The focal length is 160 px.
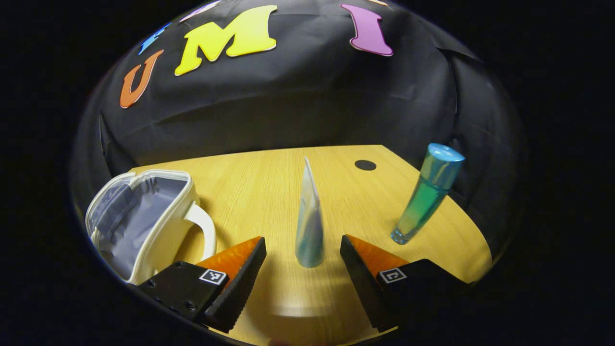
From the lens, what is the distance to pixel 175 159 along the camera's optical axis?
40.9 centimetres

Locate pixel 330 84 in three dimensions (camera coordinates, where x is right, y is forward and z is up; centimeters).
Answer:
(6.7, 35.0, 28.3)

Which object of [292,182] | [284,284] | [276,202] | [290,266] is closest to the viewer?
[284,284]

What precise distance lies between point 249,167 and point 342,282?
0.32 metres

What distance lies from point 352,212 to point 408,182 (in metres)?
0.17

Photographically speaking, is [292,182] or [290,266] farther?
[292,182]

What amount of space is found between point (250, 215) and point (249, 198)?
45 millimetres

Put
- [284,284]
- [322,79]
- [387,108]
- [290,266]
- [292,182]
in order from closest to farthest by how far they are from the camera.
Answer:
[284,284]
[290,266]
[292,182]
[322,79]
[387,108]

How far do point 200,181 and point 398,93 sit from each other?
2.108ft

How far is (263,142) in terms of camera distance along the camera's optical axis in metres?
0.43

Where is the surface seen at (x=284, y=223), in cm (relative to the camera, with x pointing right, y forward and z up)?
(-3.0, 19.9, -7.5)

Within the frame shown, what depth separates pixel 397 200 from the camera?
23.1 cm

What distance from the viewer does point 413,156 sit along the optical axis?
46.4cm

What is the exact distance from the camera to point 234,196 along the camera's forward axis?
25.1cm

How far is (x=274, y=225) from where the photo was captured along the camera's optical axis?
0.20m

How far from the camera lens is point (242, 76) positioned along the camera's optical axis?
306 millimetres

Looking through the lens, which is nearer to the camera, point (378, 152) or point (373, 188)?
point (373, 188)

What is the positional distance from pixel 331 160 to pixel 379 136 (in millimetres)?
240

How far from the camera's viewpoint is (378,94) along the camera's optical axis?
0.38m

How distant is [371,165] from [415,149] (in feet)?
0.90

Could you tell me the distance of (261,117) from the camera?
38.5 centimetres

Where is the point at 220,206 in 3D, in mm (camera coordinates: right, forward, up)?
(-143, 225, -60)

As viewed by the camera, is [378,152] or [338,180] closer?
[338,180]
